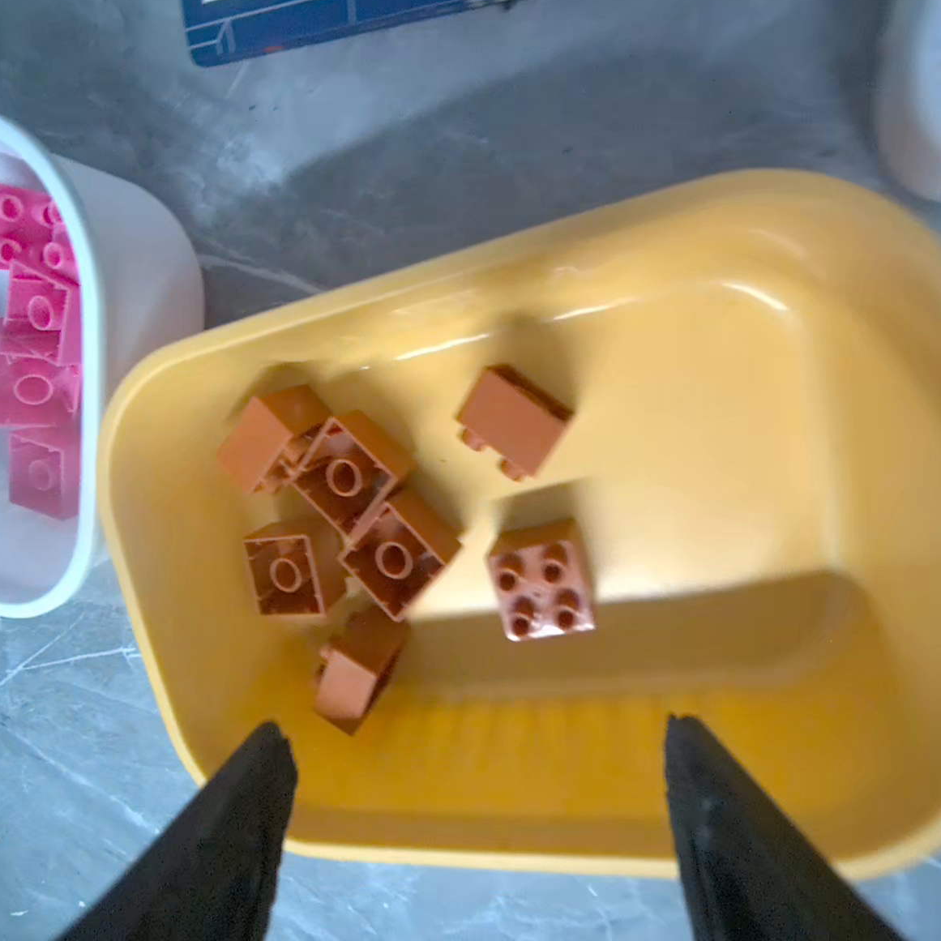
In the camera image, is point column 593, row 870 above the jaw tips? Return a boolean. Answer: false
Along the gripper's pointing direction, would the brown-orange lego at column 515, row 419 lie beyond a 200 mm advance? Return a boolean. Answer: false
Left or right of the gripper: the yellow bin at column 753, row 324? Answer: right
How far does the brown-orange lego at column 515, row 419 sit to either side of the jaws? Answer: right: 1.3 cm
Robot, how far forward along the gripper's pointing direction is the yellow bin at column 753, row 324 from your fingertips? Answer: around 11.1 cm
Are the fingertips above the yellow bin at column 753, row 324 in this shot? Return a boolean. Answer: false
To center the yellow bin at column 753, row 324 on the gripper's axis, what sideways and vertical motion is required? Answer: right: 8.9 cm; up: 4.1 cm
